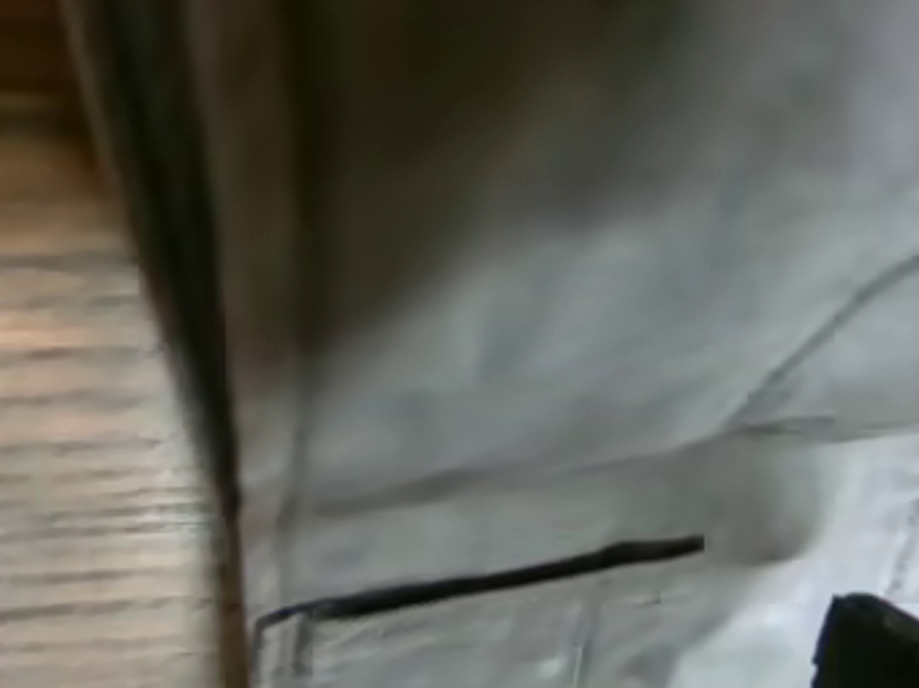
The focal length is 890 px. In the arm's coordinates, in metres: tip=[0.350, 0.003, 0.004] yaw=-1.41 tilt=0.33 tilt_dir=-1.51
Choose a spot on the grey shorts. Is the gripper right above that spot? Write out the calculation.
Grey shorts: at (672, 229)
Spot straight below the gripper: (351, 522)
Offset right in the picture ≈ 0.038 m
Offset up in the picture ≈ 0.035 m
Picture right, in the arm's axes = (cos(yaw), sin(yaw)) = (cos(-1.41), sin(-1.41)) = (0.160, -0.987)
Picture up, in the arm's axes = (-sin(yaw), cos(yaw)) = (0.987, 0.160)
Move = offset right * picture right + offset up * picture up = 0.038 * (0.160, -0.987) + 0.035 * (0.987, 0.160) = (0.041, -0.032) m
New position = tip + move = (0.350, 0.003) + (0.041, -0.032) = (0.391, -0.029) m
Length of the move = sqrt(0.041^2 + (-0.032)^2) = 0.052 m
Lined up (within 0.02 m)? 0.052 >= 0.02, so no
